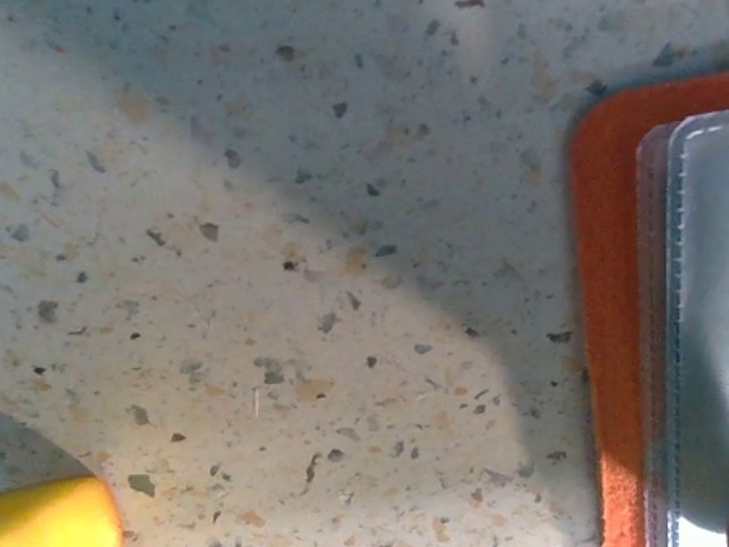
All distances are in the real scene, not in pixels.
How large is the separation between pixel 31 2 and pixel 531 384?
3.01 inches

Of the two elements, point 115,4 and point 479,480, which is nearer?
point 115,4

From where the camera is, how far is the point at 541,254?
8.0 centimetres

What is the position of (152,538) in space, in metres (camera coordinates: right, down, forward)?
(-0.032, 0.040, 0.097)

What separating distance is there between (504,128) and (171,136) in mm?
39

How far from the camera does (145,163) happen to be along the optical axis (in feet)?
0.252

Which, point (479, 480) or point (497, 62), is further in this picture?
point (479, 480)

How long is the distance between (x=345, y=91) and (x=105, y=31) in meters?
0.027

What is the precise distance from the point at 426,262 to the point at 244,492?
0.146 ft

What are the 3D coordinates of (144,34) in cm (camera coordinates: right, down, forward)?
(-2.4, -2.7, 7.2)

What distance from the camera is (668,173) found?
74 mm

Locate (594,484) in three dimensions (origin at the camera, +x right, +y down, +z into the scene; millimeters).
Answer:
(35, 32, 93)

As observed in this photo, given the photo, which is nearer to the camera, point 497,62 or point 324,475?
point 497,62

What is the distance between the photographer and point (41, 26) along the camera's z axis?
7.2 centimetres

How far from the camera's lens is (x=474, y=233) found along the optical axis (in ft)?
0.260

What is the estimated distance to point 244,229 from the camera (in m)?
0.080

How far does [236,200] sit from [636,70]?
50mm

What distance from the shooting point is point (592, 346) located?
0.277 feet

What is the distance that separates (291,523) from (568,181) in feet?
0.211

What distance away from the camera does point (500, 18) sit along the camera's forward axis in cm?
7.0

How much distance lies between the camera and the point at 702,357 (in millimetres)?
83
